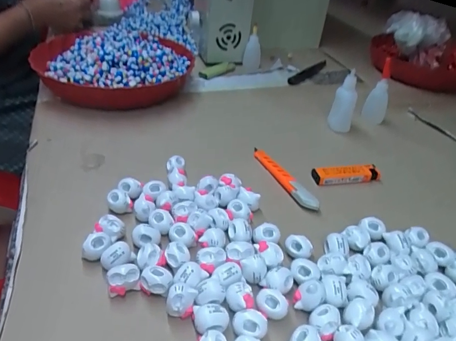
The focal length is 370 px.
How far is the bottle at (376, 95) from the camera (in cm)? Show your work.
Opposite edges: (391, 57), (369, 123)
Physical size ≈ 10.5 cm
Size in the image = √((391 - 369)² + (123 - 57)²) = 70 px
Distance = focal length · physical size / size in the image = 370 · 10.5 / 70 = 55.5 cm
